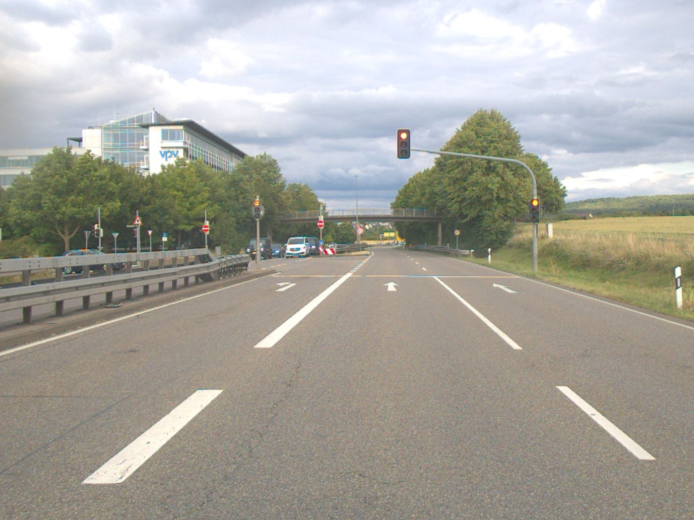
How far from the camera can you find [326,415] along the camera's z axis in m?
7.16

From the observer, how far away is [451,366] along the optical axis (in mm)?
9838

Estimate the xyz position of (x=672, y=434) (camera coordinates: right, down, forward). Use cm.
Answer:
(259, 134, 636)

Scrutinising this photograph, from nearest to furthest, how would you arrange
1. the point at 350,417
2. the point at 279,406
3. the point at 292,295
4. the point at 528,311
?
the point at 350,417 → the point at 279,406 → the point at 528,311 → the point at 292,295

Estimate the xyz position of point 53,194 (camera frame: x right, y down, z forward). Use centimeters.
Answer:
(-2722, -591, 7794)

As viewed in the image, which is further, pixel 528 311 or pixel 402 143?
pixel 402 143

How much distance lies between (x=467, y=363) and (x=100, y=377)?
427 centimetres

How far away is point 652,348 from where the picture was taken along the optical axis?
37.5 ft

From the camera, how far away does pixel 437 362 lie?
10017 millimetres

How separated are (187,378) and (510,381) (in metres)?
3.52

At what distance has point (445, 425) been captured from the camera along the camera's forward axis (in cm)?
674

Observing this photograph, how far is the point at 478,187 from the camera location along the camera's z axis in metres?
74.6

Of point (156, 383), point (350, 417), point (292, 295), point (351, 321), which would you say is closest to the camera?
point (350, 417)

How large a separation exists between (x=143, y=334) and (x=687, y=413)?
8.71 meters

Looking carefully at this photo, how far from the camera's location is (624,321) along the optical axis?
1519 cm

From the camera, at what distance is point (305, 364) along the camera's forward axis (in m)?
10.0

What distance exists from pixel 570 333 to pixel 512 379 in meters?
4.78

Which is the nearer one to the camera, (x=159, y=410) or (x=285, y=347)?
(x=159, y=410)

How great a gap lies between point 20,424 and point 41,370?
2.84 meters

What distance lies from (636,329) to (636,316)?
94.6 inches

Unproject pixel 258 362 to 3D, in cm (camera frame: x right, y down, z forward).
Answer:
(-109, 120, 1018)

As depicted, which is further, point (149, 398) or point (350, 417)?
point (149, 398)

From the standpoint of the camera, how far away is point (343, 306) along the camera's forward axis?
60.8 ft
